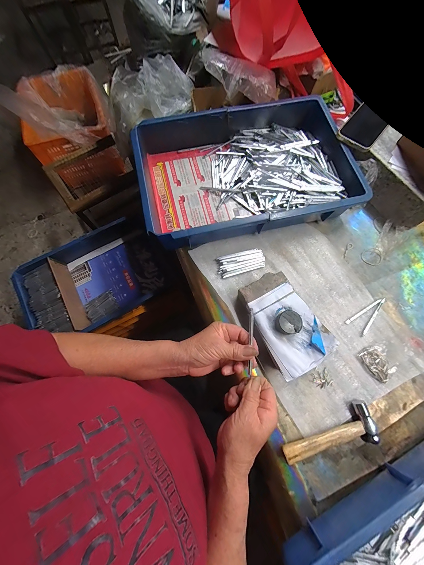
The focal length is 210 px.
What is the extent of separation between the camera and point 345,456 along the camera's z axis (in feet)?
1.12

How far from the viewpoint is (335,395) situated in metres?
0.36

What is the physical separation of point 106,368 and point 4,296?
3.229 ft

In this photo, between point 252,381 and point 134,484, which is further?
point 252,381

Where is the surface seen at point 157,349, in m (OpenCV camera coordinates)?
(-0.077, 0.095, 0.298)

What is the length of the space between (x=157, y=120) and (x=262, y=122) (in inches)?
9.31

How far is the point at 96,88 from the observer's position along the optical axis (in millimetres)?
921

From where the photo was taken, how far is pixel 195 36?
56.8cm

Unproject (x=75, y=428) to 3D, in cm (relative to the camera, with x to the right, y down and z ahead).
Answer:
(-12.1, 12.9, 18.9)

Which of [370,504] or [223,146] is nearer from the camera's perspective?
[370,504]

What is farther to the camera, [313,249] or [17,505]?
[313,249]

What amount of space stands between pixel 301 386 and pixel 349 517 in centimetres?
16.1

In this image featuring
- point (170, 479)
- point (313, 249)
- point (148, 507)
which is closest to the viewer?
point (148, 507)

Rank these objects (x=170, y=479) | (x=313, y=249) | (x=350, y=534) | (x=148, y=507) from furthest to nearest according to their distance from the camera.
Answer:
(x=313, y=249) → (x=350, y=534) → (x=170, y=479) → (x=148, y=507)

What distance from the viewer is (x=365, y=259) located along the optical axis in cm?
44.1

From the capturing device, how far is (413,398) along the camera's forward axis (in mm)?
364

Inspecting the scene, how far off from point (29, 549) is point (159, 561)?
9.9 cm

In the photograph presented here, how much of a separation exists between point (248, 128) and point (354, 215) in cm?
31.3

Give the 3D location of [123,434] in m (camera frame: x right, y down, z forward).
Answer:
(-0.090, 0.154, 0.215)

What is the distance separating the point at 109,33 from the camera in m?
1.29

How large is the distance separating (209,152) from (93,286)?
531 mm

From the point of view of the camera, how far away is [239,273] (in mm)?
427

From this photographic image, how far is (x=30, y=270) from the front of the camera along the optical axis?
62.7 centimetres
